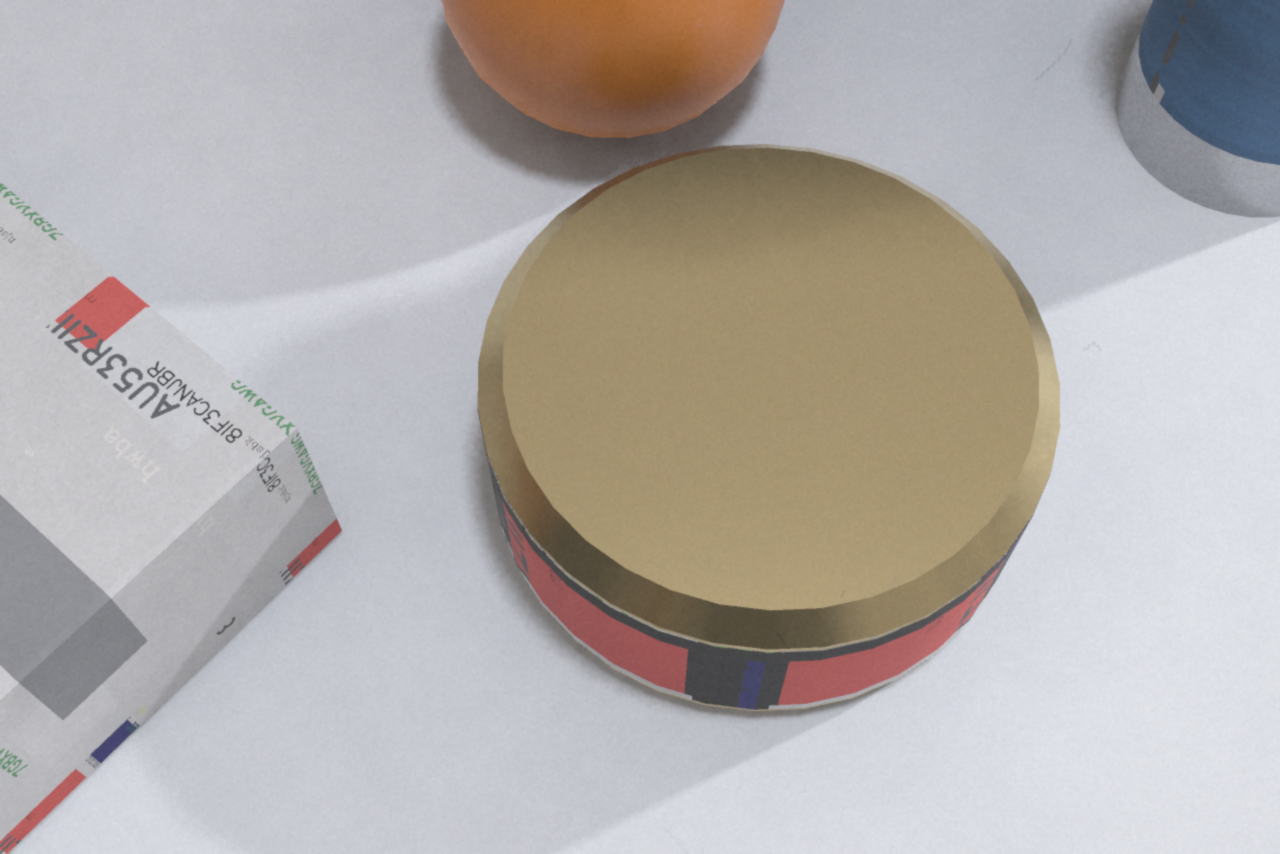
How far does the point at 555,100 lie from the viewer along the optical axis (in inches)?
9.62

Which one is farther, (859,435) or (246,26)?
(246,26)

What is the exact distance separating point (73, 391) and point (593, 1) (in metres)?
0.098

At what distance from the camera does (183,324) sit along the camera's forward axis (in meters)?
0.253

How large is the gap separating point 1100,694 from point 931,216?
0.077 metres

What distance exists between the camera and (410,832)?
0.212 meters

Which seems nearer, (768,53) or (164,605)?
(164,605)

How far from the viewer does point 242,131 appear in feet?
0.897

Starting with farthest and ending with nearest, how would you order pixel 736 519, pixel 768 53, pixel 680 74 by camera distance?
pixel 768 53, pixel 680 74, pixel 736 519

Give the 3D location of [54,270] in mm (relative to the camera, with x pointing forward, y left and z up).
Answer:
(215, 86, 23)

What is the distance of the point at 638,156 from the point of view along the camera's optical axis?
10.65 inches

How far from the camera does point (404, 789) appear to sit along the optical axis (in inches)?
8.45

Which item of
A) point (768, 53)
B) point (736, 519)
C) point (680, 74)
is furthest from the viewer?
point (768, 53)

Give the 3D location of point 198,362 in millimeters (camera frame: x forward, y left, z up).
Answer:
(207, 63, 9)

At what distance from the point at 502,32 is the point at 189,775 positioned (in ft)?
0.414

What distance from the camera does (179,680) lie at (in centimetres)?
22.0

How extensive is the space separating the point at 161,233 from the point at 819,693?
14.4 centimetres

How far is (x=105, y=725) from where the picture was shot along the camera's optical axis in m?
0.210

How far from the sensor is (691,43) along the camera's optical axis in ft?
0.774

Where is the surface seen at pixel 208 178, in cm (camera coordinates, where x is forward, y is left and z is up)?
(26.8, 8.0, 4.6)

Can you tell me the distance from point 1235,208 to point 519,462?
145 mm

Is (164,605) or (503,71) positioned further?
(503,71)
